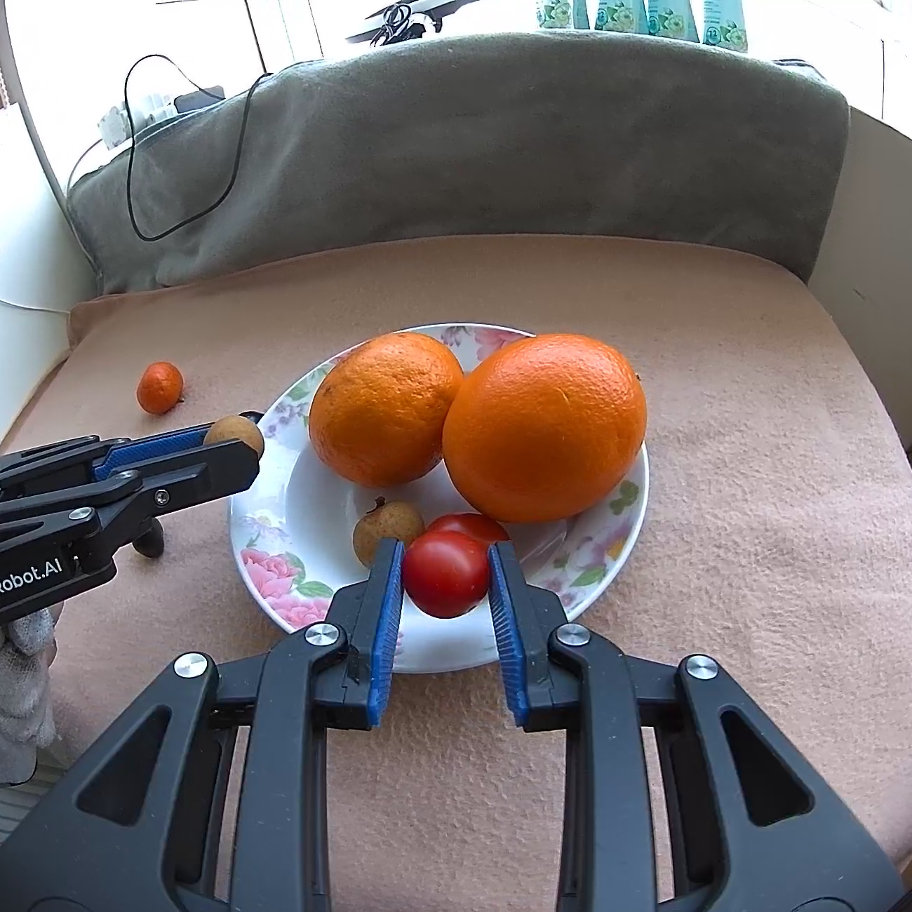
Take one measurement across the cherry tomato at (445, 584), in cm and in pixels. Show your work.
Real span ~ 2.4 cm
Endpoints: (445, 530), (445, 618)
Span in the image = 618 - 530 = 88 px
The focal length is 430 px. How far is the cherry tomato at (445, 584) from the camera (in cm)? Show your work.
Distance from the camera = focal length * real span / span in the image = 430 * 2.4 / 88 = 11.7 cm
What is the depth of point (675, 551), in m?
0.155
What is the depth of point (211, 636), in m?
0.164
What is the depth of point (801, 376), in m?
0.200
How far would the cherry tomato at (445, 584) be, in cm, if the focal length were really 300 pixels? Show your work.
Distance from the camera = focal length * real span / span in the image = 300 * 2.4 / 88 = 8.2 cm
